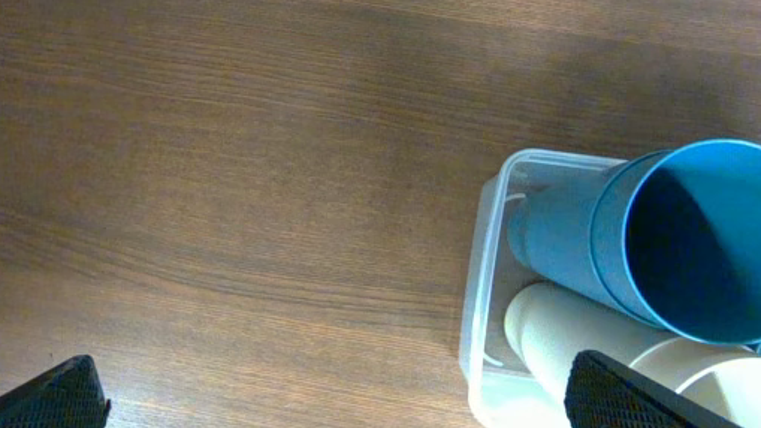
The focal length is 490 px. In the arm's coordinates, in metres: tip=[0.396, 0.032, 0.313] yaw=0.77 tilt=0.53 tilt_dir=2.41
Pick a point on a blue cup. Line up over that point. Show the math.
Blue cup: at (676, 235)
Going straight down, the gripper lands at: (354, 275)
Error right in the picture ~ 0.197 m
Error up in the picture ~ 0.033 m
Picture right, in the arm's axes = (cos(yaw), sin(yaw)) = (cos(0.77), sin(0.77)) = (0.718, 0.696)
Picture up, in the arm's axes = (-sin(yaw), cos(yaw)) = (-0.696, 0.718)
Move = error right * picture right + error up * picture up = 0.197 * (0.718, 0.696) + 0.033 * (-0.696, 0.718) = (0.118, 0.161) m
Goal = tip + move = (0.396, 0.032) + (0.118, 0.161) = (0.514, 0.193) m
Length of the move = sqrt(0.118**2 + 0.161**2) = 0.200 m
Lined up already (within 0.02 m)? 0.200 >= 0.02, so no
